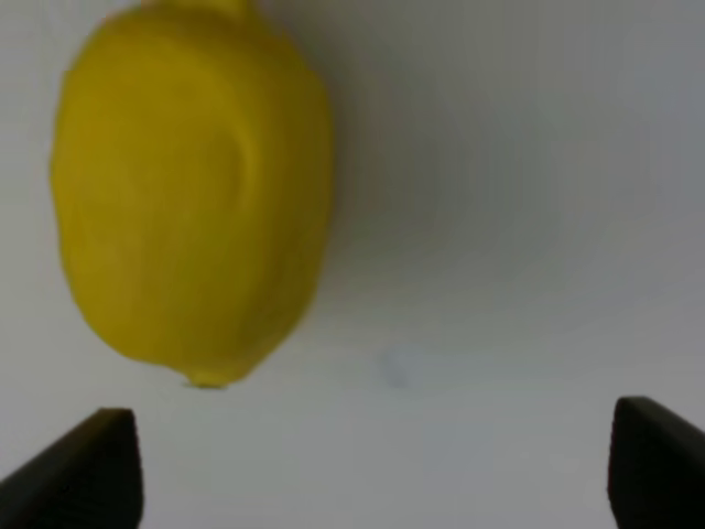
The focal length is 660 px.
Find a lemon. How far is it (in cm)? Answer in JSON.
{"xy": [193, 200], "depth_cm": 13.1}
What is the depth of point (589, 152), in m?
0.191
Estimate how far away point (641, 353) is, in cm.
20.8
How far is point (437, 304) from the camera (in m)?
0.204
